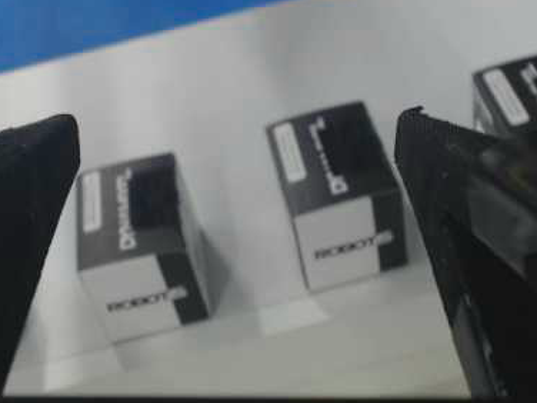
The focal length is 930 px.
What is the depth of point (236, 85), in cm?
53.9
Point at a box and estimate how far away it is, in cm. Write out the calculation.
Pixel: (336, 176)
Endpoints: (320, 110), (363, 276)
Span in pixels = sqrt((363 - 320)^2 + (276 - 110)^2) = 171 px
Actual span ≈ 7.8 cm
Distance = focal length * actual span / span in pixels = 930 * 7.8 / 171 = 42.4 cm
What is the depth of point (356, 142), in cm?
41.0
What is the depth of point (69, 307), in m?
0.444
